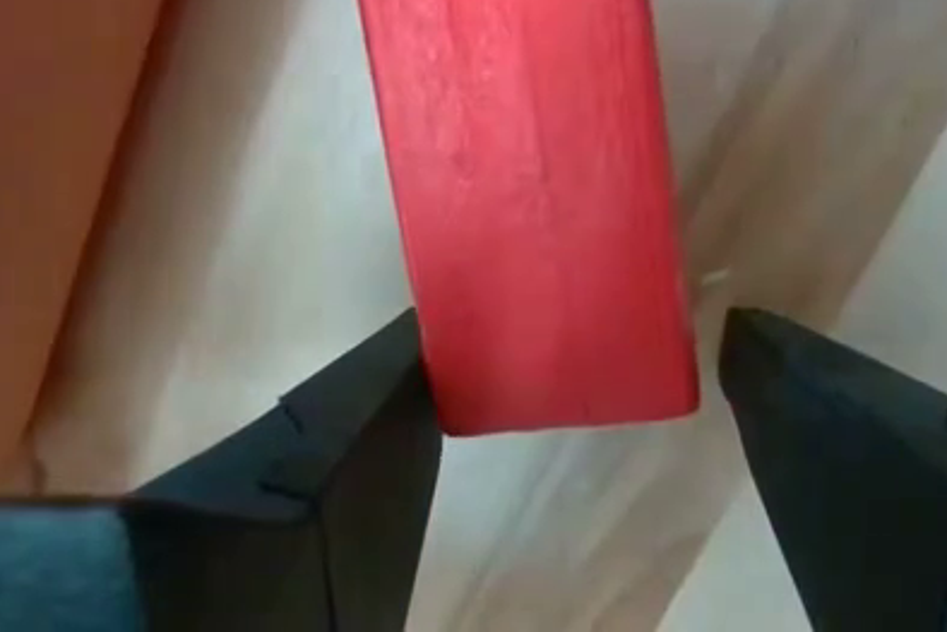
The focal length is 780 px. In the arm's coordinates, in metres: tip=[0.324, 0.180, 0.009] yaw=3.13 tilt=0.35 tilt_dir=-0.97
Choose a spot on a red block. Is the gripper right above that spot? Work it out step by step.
Red block: at (520, 128)
Spot straight below the gripper: (592, 342)
Error right in the image ≈ -0.004 m
Error up in the image ≈ 0.029 m
Image right, in the arm's axes = (cos(yaw), sin(yaw)) = (cos(3.13), sin(3.13)) = (-1.000, 0.012)
Image up, in the arm's axes = (-sin(yaw), cos(yaw)) = (-0.012, -1.000)
Move = error right · image right + error up · image up = -0.004 · (-1.000, 0.012) + 0.029 · (-0.012, -1.000) = (0.004, -0.029) m
Target = tip + move = (0.324, 0.180) + (0.004, -0.029) = (0.328, 0.151) m
Length of the move = √(0.004² + (-0.029)²) = 0.029 m
Lined up (within 0.02 m)? 0.029 ≥ 0.02, so no
